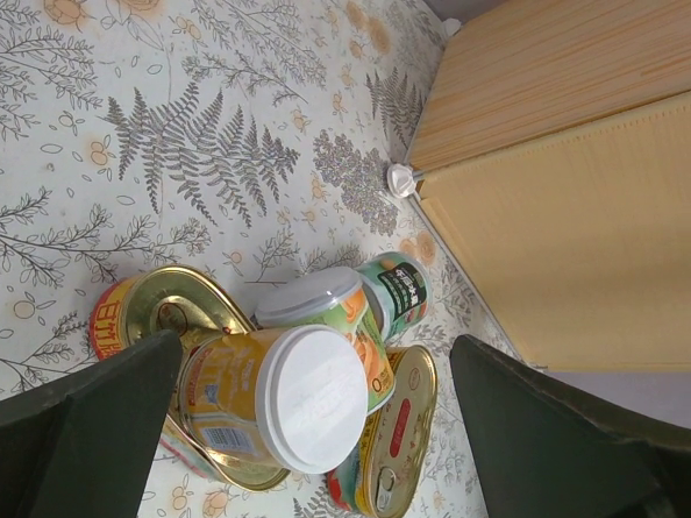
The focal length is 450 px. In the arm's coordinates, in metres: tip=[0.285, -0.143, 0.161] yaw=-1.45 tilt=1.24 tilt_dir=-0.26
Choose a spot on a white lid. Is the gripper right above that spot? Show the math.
White lid: pixel (312, 387)
Going straight down, the gripper lands at: (114, 355)
Error right in the image ~ 0.038 m
Error up in the image ~ -0.016 m
Image right, in the arm's axes = (cos(yaw), sin(yaw)) = (cos(-1.45), sin(-1.45)) = (0.121, -0.993)
Image up, in the arm's axes = (-sin(yaw), cos(yaw)) = (0.993, 0.121)
Move = error right * image right + error up * image up = 0.038 * (0.121, -0.993) + (-0.016) * (0.993, 0.121) = (-0.011, -0.040) m
New position = tip + move = (0.285, -0.143) + (-0.011, -0.040) = (0.274, -0.183) m
Distance to move = sqrt((-0.011)**2 + (-0.040)**2) = 0.041 m
Lined up (within 0.02 m)? 0.041 >= 0.02, so no
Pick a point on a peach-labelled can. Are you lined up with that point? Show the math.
Peach-labelled can: pixel (270, 396)
Going straight down, the gripper lands at: (114, 355)
Error right in the image ~ 0.017 m
Error up in the image ~ -0.019 m
Image right, in the arm's axes = (cos(yaw), sin(yaw)) = (cos(-1.45), sin(-1.45)) = (0.121, -0.993)
Image up, in the arm's axes = (-sin(yaw), cos(yaw)) = (0.993, 0.121)
Move = error right * image right + error up * image up = 0.017 * (0.121, -0.993) + (-0.019) * (0.993, 0.121) = (-0.017, -0.019) m
New position = tip + move = (0.285, -0.143) + (-0.017, -0.019) = (0.268, -0.162) m
Distance to move = sqrt((-0.017)**2 + (-0.019)**2) = 0.025 m
Lined up (within 0.02 m)? 0.025 >= 0.02, so no
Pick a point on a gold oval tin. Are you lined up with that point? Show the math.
Gold oval tin: pixel (374, 483)
Going straight down, the gripper lands at: (114, 355)
Error right in the image ~ 0.183 m
Error up in the image ~ -0.091 m
Image right, in the arm's axes = (cos(yaw), sin(yaw)) = (cos(-1.45), sin(-1.45)) = (0.121, -0.993)
Image up, in the arm's axes = (-sin(yaw), cos(yaw)) = (0.993, 0.121)
Move = error right * image right + error up * image up = 0.183 * (0.121, -0.993) + (-0.091) * (0.993, 0.121) = (-0.068, -0.193) m
New position = tip + move = (0.285, -0.143) + (-0.068, -0.193) = (0.217, -0.336) m
Distance to move = sqrt((-0.068)**2 + (-0.193)**2) = 0.205 m
Lined up (within 0.02 m)? 0.205 >= 0.02, so no
